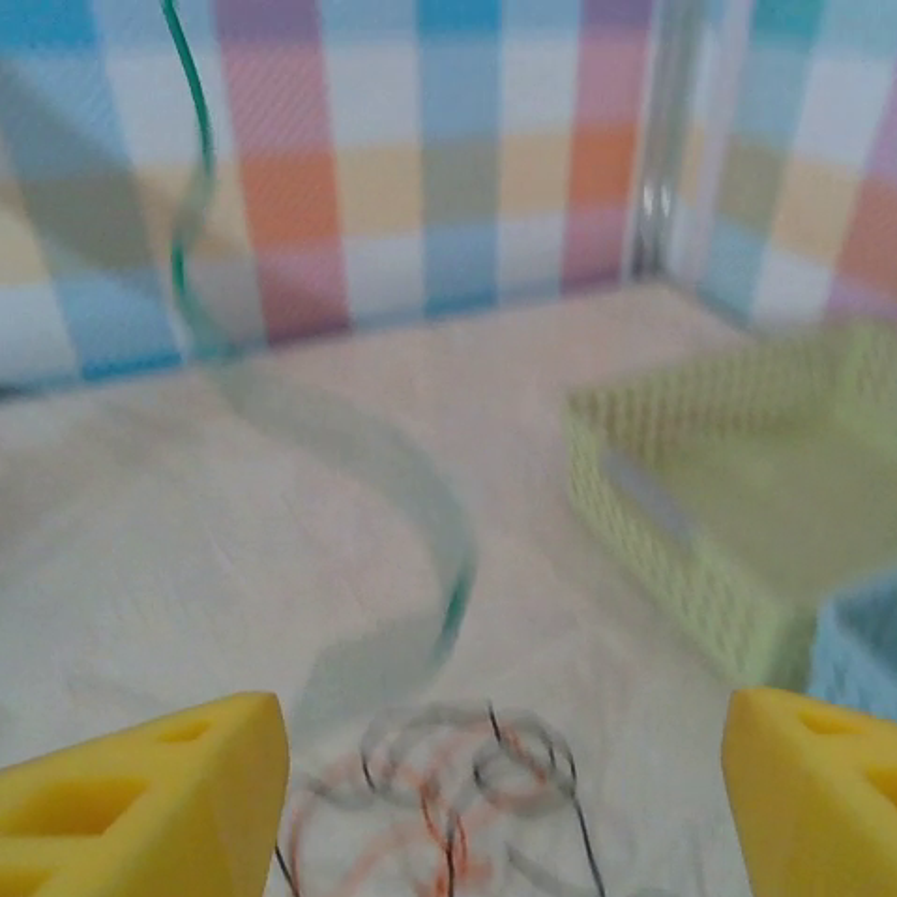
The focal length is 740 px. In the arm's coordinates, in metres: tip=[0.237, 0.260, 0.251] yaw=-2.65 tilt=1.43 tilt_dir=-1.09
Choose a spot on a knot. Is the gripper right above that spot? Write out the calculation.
Knot: pixel (448, 824)
Spot straight below the gripper: below the picture
Error right in the picture ≈ -0.013 m
Error up in the picture ≈ 0.119 m
Picture right, in the arm's axes = (cos(yaw), sin(yaw)) = (cos(-2.65), sin(-2.65)) = (-0.882, -0.472)
Picture up, in the arm's axes = (-sin(yaw), cos(yaw)) = (0.472, -0.882)
Move = error right × picture right + error up × picture up = -0.013 × (-0.882, -0.472) + 0.119 × (0.472, -0.882) = (0.068, -0.099) m
Target = tip + move = (0.237, 0.260) + (0.068, -0.099) = (0.305, 0.161) m
Length of the move = √(0.068² + (-0.099)²) = 0.120 m
Lined up (within 0.02 m)? 0.120 ≥ 0.02, so no
